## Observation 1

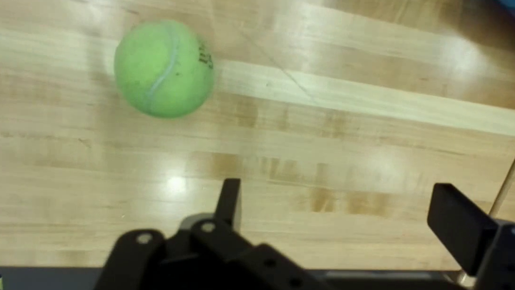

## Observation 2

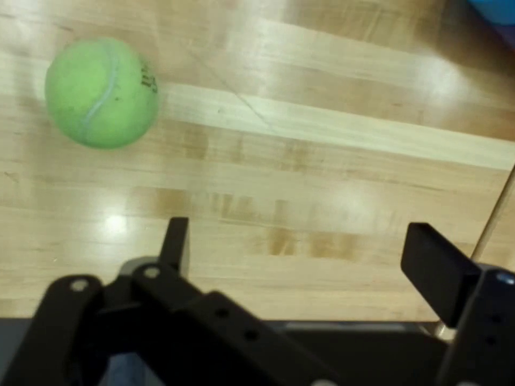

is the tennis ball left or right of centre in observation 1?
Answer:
Left
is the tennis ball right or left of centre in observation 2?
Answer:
Left
